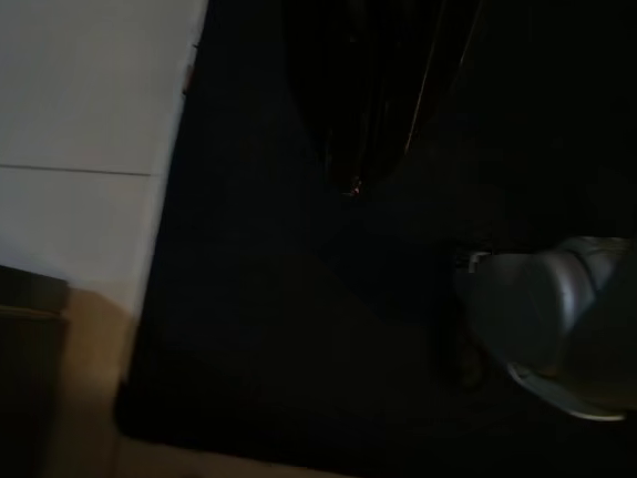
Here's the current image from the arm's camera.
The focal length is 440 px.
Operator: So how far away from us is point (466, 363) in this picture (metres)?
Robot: 0.507 metres
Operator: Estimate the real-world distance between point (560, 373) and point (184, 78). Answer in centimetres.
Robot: 55.6 centimetres
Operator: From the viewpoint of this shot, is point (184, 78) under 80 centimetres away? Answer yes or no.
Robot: Yes
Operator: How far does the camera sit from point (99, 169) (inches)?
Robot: 22.9 inches
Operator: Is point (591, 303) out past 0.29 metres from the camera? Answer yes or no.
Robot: No
